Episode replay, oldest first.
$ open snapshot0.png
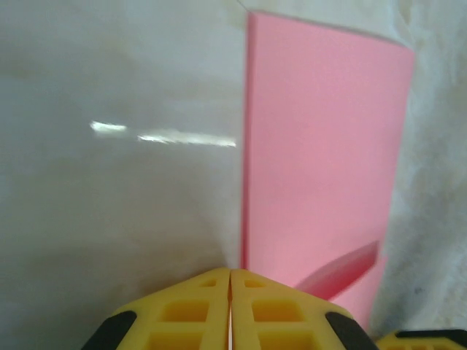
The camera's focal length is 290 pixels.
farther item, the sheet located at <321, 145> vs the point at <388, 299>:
The point at <388, 299>
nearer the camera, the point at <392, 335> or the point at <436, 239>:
The point at <392, 335>
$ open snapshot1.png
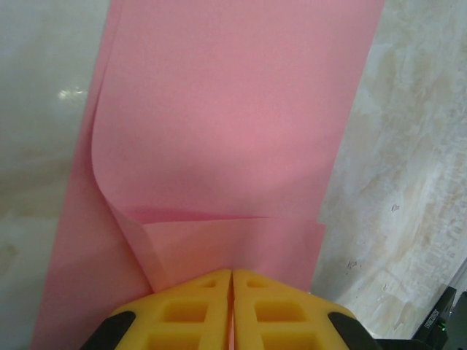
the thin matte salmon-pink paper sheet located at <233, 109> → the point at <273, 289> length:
4.9 cm
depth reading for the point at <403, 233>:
20.9 cm
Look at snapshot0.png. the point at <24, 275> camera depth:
6.1 cm
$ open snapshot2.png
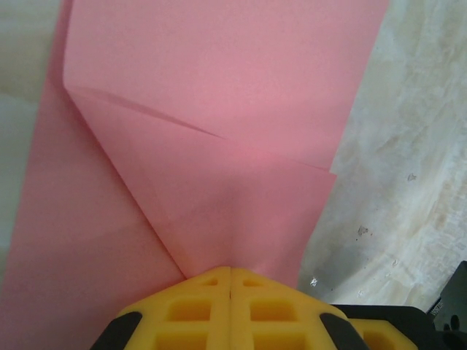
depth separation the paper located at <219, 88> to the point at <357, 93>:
3.8 cm
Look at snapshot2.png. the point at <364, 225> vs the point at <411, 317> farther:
The point at <364, 225>
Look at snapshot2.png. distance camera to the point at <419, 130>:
15.8 cm
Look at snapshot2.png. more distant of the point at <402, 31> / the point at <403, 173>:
The point at <403, 173>
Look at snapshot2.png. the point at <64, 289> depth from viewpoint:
6.3 cm
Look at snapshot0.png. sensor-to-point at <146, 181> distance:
7.2 cm
